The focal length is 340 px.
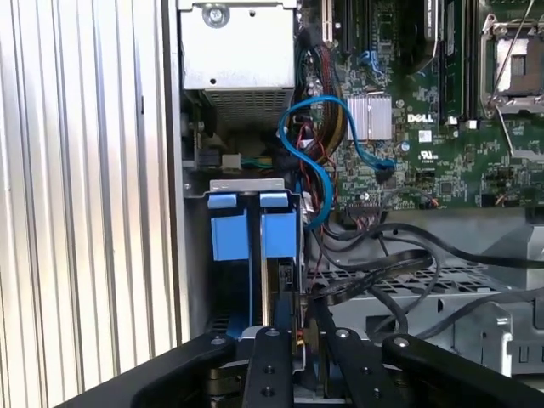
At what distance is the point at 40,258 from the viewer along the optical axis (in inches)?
13.76

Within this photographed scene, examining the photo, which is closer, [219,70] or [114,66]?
[219,70]

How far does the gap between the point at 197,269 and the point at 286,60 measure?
142mm

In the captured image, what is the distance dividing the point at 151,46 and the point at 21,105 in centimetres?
14.6

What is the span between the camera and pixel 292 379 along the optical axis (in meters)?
0.082

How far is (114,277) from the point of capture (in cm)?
35.5

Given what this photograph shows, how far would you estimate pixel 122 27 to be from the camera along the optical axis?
0.342 meters

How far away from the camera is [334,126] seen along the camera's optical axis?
0.888 ft

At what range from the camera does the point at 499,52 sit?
333mm

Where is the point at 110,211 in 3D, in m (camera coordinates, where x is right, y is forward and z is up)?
(-0.169, 0.351, -0.003)

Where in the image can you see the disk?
(279,235)

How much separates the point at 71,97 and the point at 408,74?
334mm

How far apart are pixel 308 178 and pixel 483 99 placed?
0.688ft

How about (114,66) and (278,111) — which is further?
(114,66)

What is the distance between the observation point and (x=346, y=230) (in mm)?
340

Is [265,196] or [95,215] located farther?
[95,215]

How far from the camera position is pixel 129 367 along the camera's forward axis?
0.361m

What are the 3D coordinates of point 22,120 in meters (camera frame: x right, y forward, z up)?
(-0.255, 0.341, 0.090)
